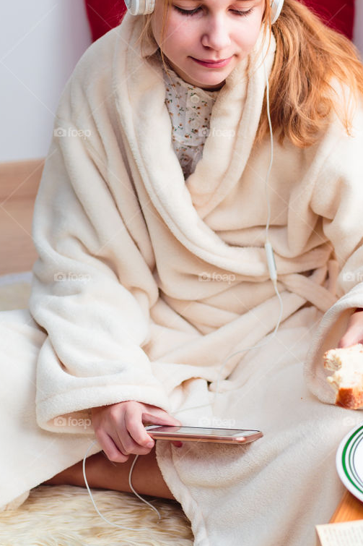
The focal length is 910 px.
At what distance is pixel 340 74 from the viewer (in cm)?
136

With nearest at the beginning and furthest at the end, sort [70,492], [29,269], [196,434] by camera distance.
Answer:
[196,434] → [70,492] → [29,269]

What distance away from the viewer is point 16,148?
247 centimetres

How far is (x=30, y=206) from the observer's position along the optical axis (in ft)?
8.41

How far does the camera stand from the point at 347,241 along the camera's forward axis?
1.31 metres

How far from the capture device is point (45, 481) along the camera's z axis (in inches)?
55.2

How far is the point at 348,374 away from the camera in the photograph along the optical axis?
1059 millimetres

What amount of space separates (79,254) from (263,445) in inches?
16.6

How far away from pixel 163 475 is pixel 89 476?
14 cm

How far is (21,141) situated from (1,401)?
4.22 ft

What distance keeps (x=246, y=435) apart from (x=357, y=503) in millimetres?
298

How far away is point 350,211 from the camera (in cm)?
130

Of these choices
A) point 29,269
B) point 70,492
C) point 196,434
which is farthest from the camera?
point 29,269

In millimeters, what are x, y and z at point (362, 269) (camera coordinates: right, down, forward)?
(251, -5, 1272)

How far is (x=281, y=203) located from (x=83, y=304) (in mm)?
343

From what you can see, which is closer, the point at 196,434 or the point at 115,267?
the point at 196,434

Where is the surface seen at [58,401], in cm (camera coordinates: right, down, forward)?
(-17, 17, 125)

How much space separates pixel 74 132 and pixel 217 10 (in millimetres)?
335

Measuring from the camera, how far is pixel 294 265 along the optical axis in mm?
1427

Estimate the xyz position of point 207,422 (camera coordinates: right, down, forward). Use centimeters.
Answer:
(4, 21, 130)

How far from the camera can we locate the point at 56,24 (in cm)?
234

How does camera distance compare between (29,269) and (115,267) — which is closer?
(115,267)

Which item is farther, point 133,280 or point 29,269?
point 29,269
